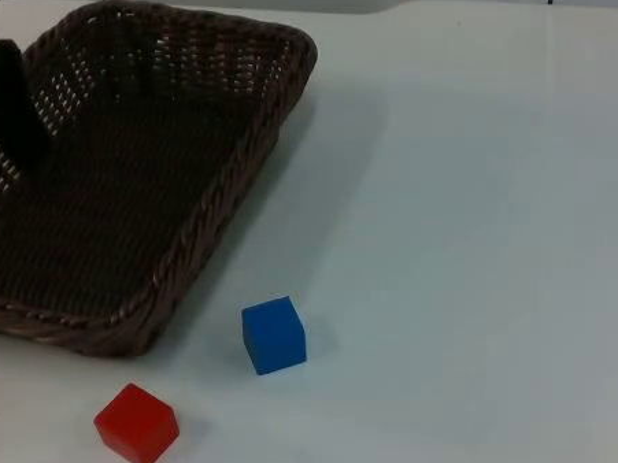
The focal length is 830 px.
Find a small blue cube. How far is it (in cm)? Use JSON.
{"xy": [273, 336], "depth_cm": 46.2}
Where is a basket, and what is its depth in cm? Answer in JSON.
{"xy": [195, 255], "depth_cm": 48.0}
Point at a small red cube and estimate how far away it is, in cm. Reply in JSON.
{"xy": [136, 426], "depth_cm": 43.0}
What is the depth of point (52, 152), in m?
0.60
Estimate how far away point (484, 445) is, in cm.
44.4
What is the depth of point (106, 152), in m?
0.60
